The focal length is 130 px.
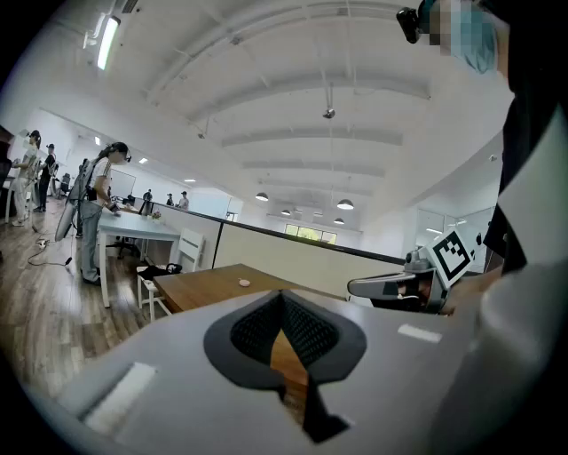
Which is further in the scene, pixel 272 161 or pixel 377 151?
pixel 272 161

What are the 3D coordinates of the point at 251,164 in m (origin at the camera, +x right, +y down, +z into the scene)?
(-1.197, -2.401, 5.074)

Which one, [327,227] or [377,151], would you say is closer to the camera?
[377,151]

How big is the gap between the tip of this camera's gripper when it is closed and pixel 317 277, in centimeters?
73.7

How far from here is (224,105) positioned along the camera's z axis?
94.72 inches

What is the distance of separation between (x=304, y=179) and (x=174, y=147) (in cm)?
463.5

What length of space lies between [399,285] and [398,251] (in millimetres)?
4070

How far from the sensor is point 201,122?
9.583ft

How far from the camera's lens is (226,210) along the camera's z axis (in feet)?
19.258

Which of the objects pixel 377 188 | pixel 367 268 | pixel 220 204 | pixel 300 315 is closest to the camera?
pixel 300 315

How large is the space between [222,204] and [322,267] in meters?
5.899

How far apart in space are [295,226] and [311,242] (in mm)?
5755

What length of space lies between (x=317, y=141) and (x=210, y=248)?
381.6 centimetres

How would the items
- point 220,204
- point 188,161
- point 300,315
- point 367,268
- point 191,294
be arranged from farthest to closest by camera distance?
1. point 220,204
2. point 188,161
3. point 367,268
4. point 191,294
5. point 300,315

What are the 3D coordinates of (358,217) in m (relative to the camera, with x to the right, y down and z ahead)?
(3.561, -0.324, 5.632)

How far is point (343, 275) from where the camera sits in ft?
2.339

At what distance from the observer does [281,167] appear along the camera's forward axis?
476.7 centimetres

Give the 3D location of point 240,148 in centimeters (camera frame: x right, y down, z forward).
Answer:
(-142.7, -267.5, 427.3)

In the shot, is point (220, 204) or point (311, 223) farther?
point (311, 223)

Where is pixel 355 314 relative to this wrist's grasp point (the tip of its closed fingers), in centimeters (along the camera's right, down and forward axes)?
(3.3, -0.3, -4.9)

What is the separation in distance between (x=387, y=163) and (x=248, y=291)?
4867 mm

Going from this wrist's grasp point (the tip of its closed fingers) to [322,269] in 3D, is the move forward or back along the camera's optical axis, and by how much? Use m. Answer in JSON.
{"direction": "forward", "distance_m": 0.651}

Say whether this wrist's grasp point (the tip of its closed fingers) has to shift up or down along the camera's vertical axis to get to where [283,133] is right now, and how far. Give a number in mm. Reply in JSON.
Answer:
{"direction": "up", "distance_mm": 2643}

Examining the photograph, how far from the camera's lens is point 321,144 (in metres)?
3.431

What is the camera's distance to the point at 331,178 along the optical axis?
4.713m

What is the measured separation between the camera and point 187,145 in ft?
10.621

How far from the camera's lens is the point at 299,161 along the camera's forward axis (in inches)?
172.78
